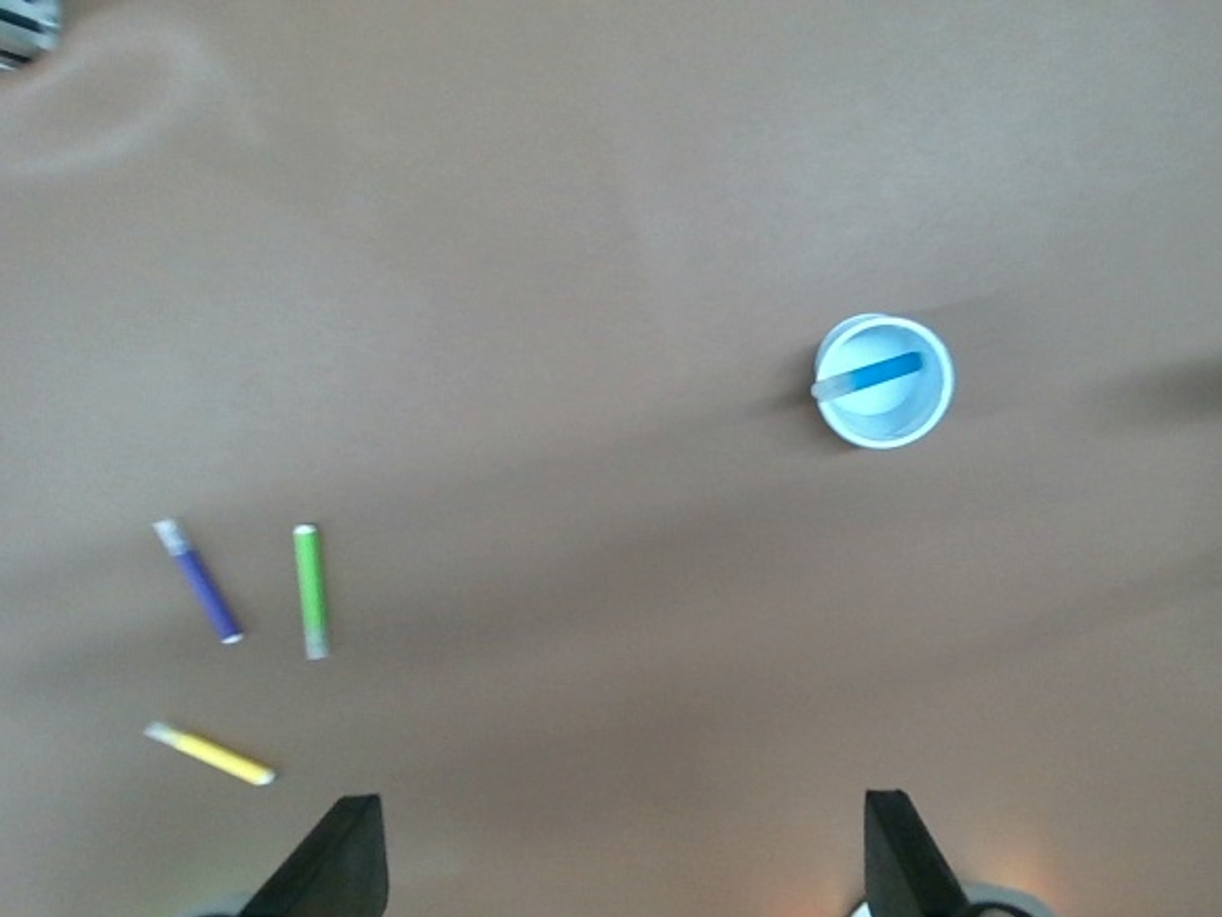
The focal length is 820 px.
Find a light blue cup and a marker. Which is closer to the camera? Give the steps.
Light blue cup: at (892, 412), depth ≈ 64.3 cm
Marker: at (213, 601), depth ≈ 77.5 cm
Compare the depths: 64.3 < 77.5
Closer: light blue cup
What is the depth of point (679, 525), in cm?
70.5
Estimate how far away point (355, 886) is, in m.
0.14
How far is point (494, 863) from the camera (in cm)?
82.4
